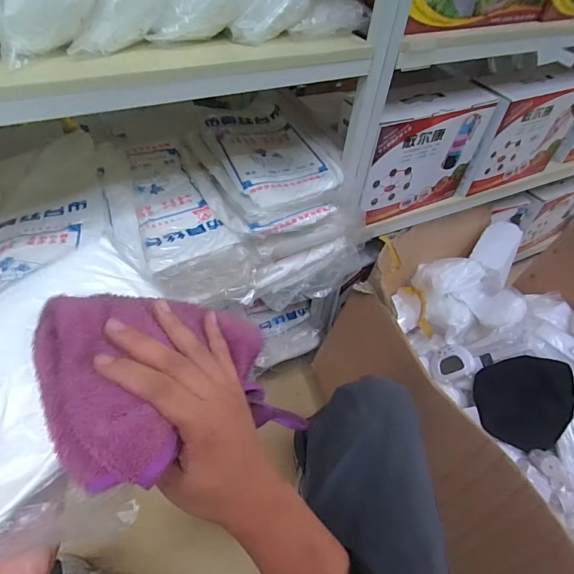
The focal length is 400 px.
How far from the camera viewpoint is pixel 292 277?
0.819m

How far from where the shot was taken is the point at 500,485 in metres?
0.636

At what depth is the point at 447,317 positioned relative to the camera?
3.557 feet

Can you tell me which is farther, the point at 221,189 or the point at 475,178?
the point at 475,178

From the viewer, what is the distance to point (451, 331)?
1.073m

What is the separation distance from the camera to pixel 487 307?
43.79 inches

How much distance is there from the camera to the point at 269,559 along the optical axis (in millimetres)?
284

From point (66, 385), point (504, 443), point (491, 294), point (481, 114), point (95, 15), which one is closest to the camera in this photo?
point (66, 385)

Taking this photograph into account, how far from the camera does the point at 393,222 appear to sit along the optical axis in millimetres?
976

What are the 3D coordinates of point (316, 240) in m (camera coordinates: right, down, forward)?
(0.059, -0.092, 0.798)

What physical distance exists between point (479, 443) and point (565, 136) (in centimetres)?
87.5

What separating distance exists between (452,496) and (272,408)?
49.1 cm

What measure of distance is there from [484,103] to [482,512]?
2.550ft

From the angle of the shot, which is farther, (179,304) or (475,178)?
(475,178)

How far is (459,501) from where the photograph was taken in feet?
2.204

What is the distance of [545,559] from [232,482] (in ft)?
1.886

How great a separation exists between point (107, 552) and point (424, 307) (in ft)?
3.148

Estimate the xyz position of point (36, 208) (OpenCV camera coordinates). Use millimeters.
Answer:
(-444, -139, 711)

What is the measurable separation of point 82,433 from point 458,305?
1.093 metres

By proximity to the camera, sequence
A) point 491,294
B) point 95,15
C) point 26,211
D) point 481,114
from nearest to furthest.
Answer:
point 95,15, point 26,211, point 481,114, point 491,294

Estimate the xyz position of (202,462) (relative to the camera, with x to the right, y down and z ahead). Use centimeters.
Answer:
(-5.5, 11.5, 26.4)

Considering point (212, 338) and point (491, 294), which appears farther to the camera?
point (491, 294)

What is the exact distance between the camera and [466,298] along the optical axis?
1.147m
